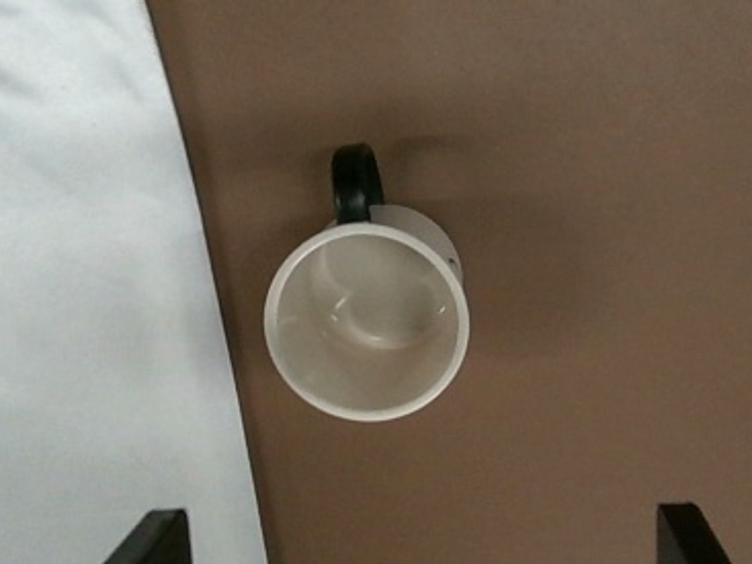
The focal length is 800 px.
Prompt: Are the gripper fingertips closer than 0.49 metres to the white mug @ (365, 308)?
Response: Yes

Prompt: Relative to where the hand is now, is the cloth @ (29, 390) left or right?
Response: Left

Prompt: What's the approach-axis offset to the cloth @ (29, 390) from the fingertips, in metres?
Response: Approximately 0.293 metres

